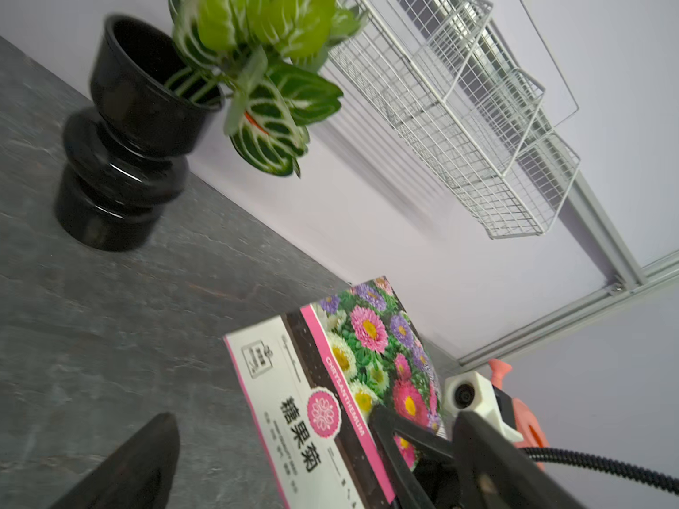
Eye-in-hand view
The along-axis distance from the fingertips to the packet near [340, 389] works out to 2 in.
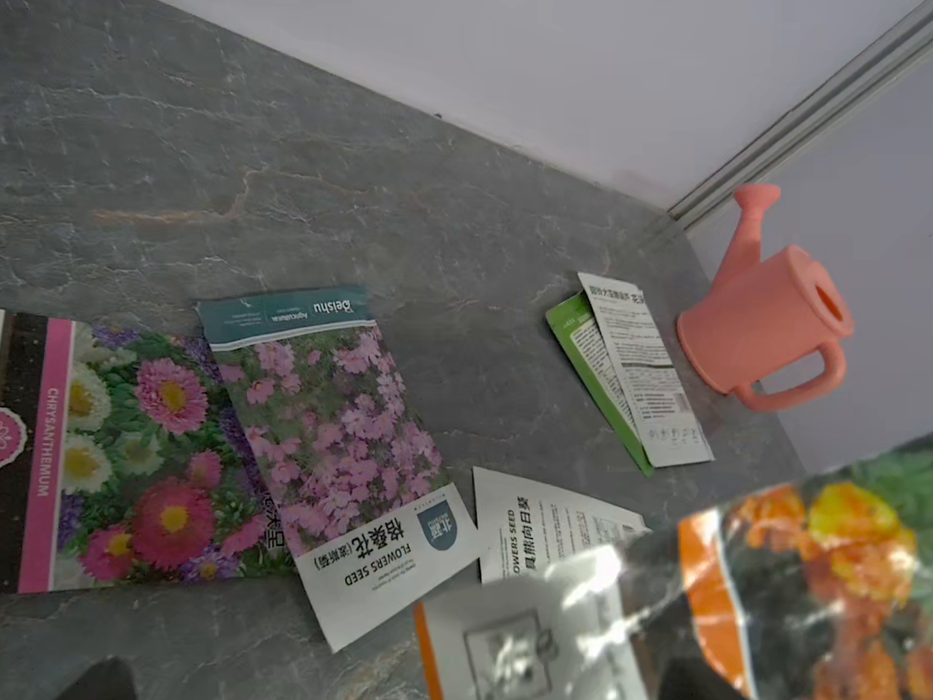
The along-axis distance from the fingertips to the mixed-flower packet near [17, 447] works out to 5 in.
